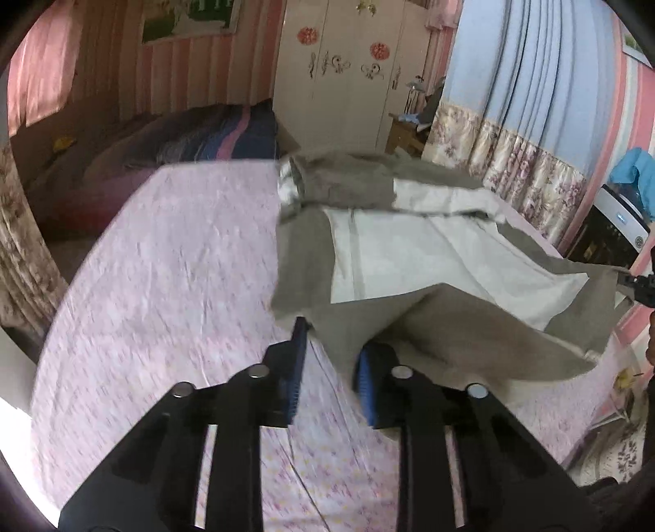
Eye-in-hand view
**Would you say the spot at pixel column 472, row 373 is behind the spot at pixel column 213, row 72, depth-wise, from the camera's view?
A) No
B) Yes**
A

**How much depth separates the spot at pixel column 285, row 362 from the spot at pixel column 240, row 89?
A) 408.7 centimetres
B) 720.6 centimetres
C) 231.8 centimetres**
C

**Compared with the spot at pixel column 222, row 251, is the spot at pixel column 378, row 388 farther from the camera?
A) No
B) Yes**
A

